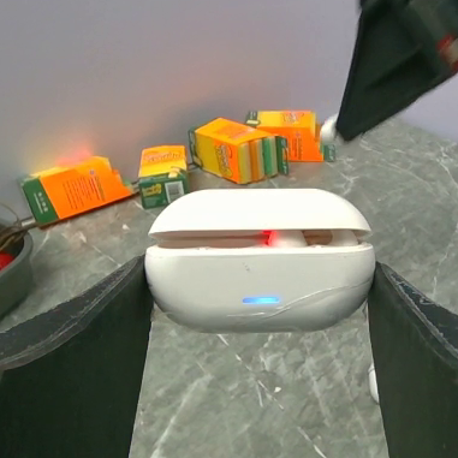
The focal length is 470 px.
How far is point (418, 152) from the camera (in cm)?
85.9
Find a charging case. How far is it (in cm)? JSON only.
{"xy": [242, 260], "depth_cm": 12.9}
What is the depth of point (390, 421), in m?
0.114
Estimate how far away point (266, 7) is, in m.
0.809
